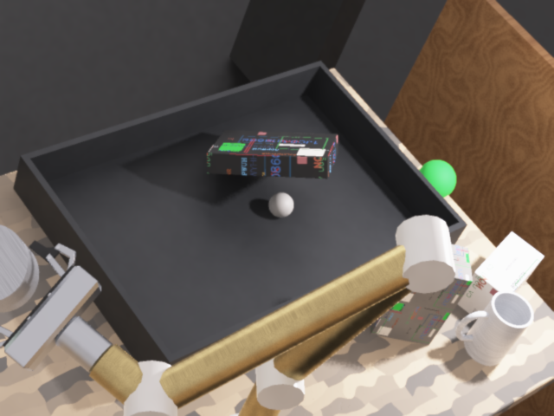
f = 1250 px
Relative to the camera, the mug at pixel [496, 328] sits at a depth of 188 cm.
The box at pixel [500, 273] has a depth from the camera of 197 cm.
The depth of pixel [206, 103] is 203 cm.
